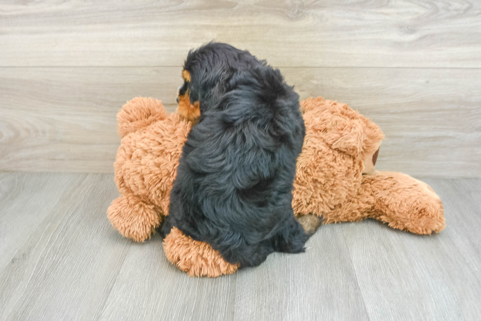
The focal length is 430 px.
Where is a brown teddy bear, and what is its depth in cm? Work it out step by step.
Position in the image: (313, 190)
Edges: (117, 173), (428, 186)
Span in the image = √((428 - 117)² + (186 - 173)²) = 311 px
Actual span ≈ 42.5 cm
Distance from the camera = focal length · actual span / span in the image = 430 · 42.5 / 311 = 58.8 cm
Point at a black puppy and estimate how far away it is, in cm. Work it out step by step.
Position in the image: (237, 157)
Edges: (231, 46), (243, 265)
Span in the image = √((243 - 231)² + (265 - 46)²) = 219 px
Actual span ≈ 25.5 cm
Distance from the camera = focal length · actual span / span in the image = 430 · 25.5 / 219 = 50.1 cm
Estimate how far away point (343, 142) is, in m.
0.559
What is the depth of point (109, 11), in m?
0.656
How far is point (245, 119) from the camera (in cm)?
48.3
